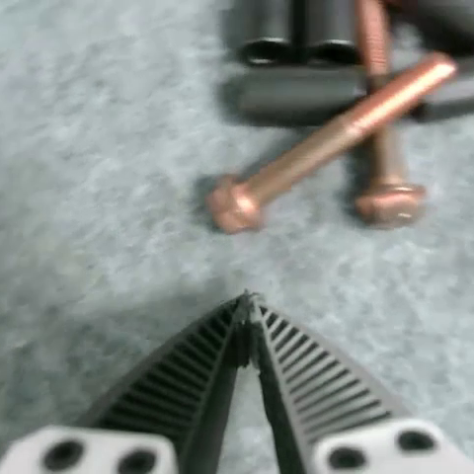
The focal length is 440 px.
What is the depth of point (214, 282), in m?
0.136
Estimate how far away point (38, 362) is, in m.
0.138
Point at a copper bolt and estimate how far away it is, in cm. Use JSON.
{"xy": [234, 202], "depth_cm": 12.5}
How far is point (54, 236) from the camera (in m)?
0.141
